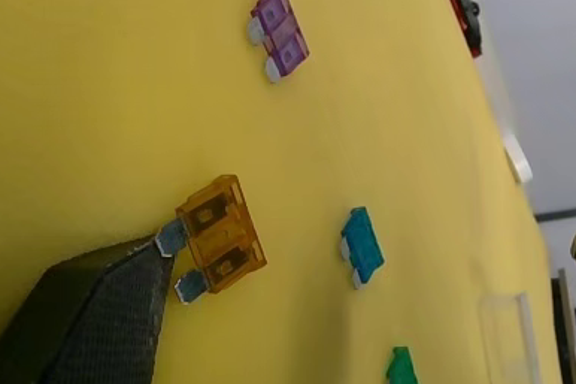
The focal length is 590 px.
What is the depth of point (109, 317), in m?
0.067
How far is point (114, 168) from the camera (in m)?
0.089
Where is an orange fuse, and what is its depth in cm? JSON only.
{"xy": [221, 233], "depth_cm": 10.2}
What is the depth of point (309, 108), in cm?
16.0
